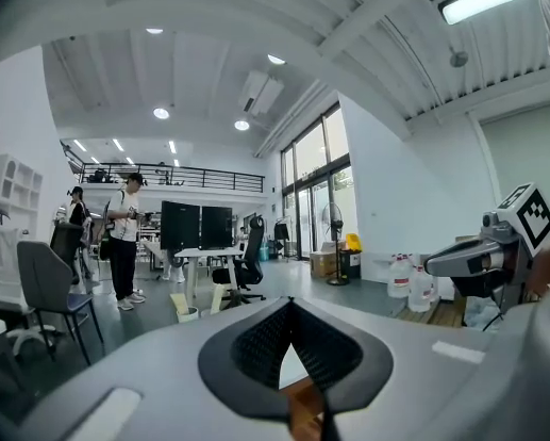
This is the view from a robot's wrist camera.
Give the depth of the spot at [289, 201] relative to the camera. (in m) About 5.62 m
Quick one: depth of the spot at [328, 293], in m? About 2.11 m
Now find how far the spot at [151, 291] is from the spot at [289, 201]. (in m) About 4.66 m
Is the spot at [282, 215] farther from the camera than the spot at [237, 283], or is it the other way around? The spot at [282, 215]
